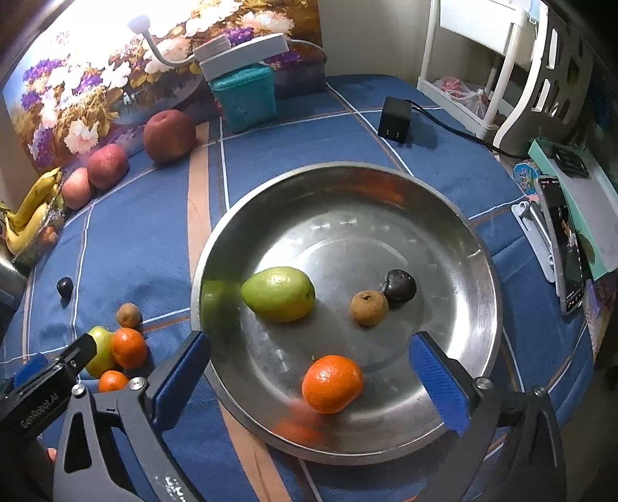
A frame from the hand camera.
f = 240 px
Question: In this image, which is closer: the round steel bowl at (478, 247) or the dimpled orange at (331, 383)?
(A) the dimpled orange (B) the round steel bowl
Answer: (A)

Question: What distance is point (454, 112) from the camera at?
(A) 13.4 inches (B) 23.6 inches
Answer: (A)

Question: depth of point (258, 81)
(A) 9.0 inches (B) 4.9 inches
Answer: (A)

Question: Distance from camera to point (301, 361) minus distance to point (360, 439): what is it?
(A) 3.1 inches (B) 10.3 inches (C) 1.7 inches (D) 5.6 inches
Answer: (C)

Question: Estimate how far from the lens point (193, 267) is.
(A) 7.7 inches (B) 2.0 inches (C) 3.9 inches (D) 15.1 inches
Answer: (A)

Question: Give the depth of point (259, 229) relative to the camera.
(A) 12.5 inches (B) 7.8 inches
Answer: (B)

